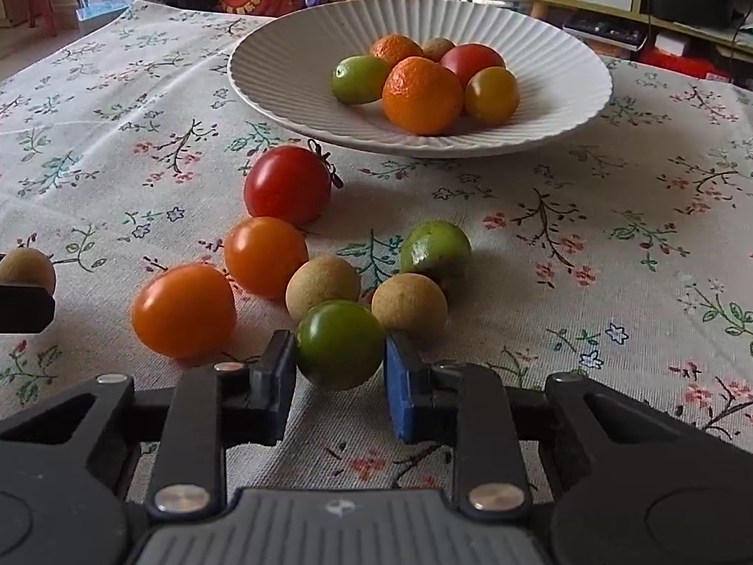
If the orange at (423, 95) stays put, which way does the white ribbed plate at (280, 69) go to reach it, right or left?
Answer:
Right.
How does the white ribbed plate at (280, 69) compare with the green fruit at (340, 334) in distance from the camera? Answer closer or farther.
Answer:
Farther.
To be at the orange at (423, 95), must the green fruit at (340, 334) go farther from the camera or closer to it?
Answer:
Farther.
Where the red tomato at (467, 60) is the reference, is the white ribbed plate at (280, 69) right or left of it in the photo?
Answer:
Left.
